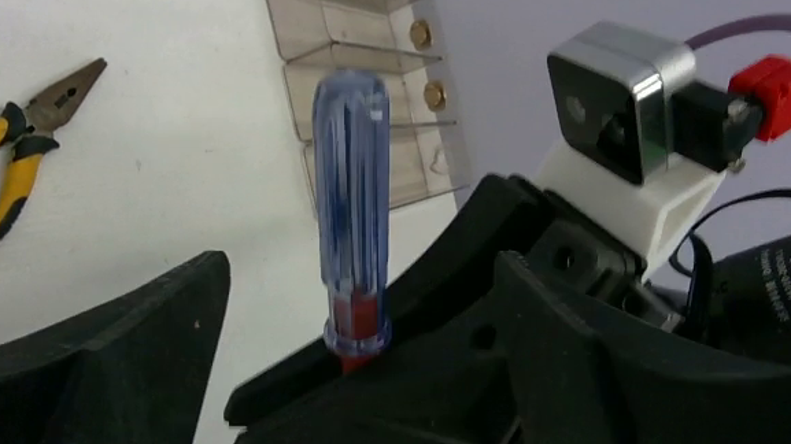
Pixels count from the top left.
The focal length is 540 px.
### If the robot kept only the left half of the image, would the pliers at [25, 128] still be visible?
Yes.

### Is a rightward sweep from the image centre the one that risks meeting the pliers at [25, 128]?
No.

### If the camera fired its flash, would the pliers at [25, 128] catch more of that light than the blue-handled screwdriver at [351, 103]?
No.

